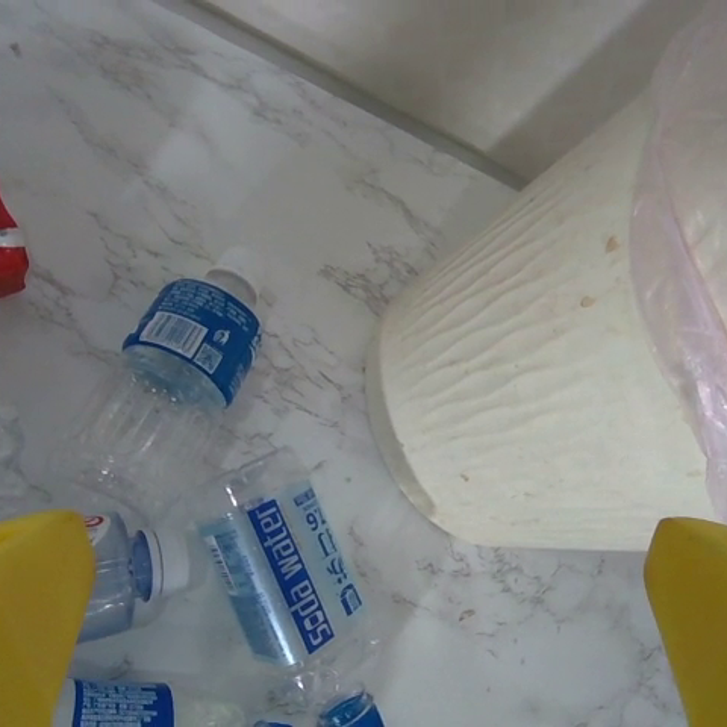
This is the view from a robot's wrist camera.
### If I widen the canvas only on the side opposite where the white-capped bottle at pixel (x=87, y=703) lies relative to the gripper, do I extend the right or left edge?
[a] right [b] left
[a] right

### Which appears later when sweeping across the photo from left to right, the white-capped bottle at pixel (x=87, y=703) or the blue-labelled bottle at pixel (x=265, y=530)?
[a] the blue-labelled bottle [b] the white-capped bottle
[a] the blue-labelled bottle

